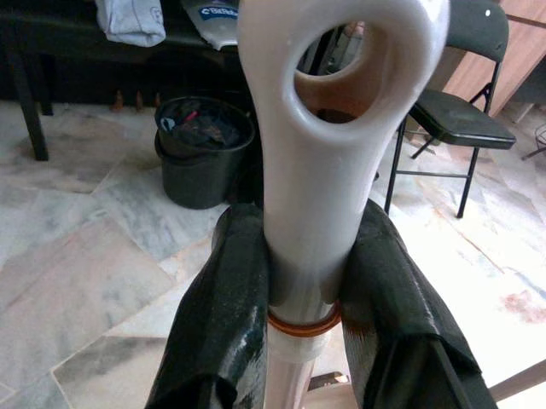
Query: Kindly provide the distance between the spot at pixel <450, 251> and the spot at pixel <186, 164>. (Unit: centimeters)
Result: About 99.8 cm apart.
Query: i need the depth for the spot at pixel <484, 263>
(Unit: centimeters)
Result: The depth is 129.4 cm.
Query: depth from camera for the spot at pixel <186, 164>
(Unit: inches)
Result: Approximately 36.2 in.
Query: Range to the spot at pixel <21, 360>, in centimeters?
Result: 69.6 cm or so.
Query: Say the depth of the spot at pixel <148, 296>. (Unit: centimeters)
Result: 84.7 cm from the camera.
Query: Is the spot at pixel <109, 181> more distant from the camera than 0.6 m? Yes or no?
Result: Yes
